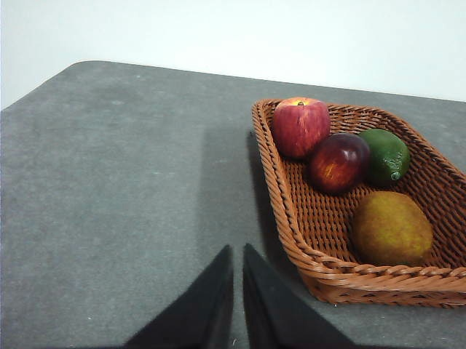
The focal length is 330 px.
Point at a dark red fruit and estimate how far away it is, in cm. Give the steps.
Pixel: (338, 161)
Opposite edges: (330, 193), (348, 133)
Apparent size = sqrt((348 - 330)**2 + (193 - 133)**2) = 63 px
Real size ~ 6.6 cm
Depth = focal length * real size / apparent size = 330 * 6.6 / 63 = 34.6 cm
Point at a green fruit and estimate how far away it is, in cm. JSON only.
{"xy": [386, 155], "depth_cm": 35.2}
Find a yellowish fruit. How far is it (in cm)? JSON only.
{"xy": [392, 227], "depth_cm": 25.2}
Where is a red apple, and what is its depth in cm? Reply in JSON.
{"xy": [300, 125], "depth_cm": 36.7}
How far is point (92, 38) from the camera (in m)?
0.663
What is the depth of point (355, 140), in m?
0.338
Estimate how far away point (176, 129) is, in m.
0.464
